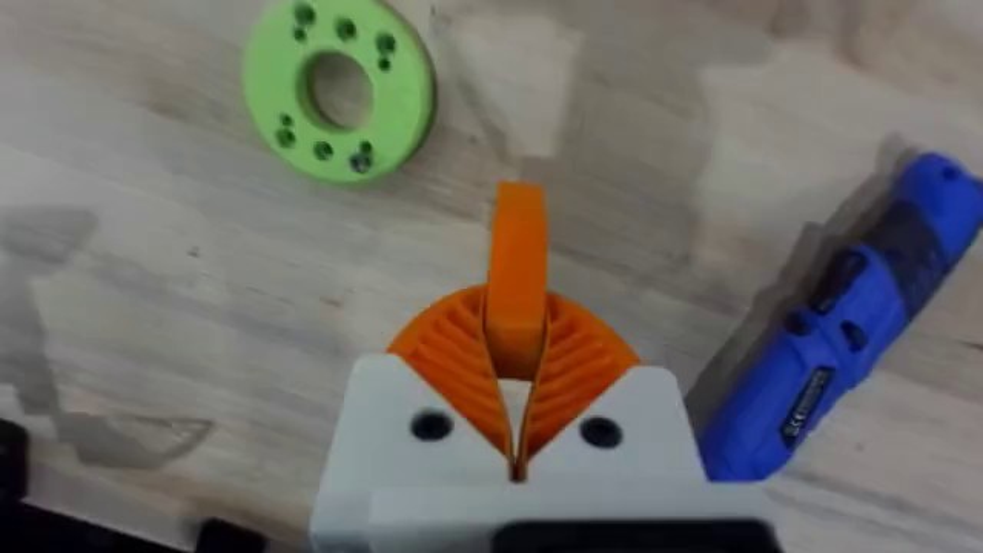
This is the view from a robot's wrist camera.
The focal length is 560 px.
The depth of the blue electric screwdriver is 28.0 centimeters.
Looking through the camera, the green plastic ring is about 25.9 centimeters away.
